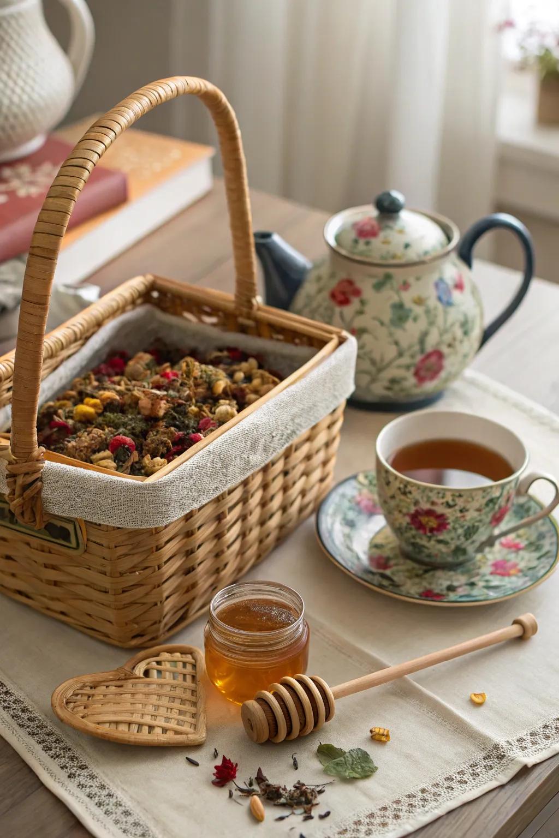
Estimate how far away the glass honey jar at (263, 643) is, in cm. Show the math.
Opposite edges: (240, 583), (240, 705)
True span ≈ 6.3 cm
Apparent span = 705 - 583 = 122 px
Focal length ≈ 2000 px
Distance = focal length × true span / apparent span = 2000 × 6.3 / 122 = 103.3 cm
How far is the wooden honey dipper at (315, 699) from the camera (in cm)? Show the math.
Opposite edges: (242, 723), (537, 624)
True span ≈ 15.6 cm
Apparent span = √((537 - 242)² + (723 - 624)²) = 311 px
Distance = focal length × true span / apparent span = 2000 × 15.6 / 311 = 100.3 cm
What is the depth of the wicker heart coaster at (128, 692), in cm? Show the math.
Opposite edges: (50, 697), (205, 697)
True span ≈ 7.9 cm
Apparent span = 205 - 50 = 155 px
Distance = focal length × true span / apparent span = 2000 × 7.9 / 155 = 101.9 cm
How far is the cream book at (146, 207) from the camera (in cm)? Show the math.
Opposite edges: (89, 117), (89, 278)
True span ≈ 12.3 cm
Apparent span = 278 - 117 = 161 px
Distance = focal length × true span / apparent span = 2000 × 12.3 / 161 = 152.8 cm
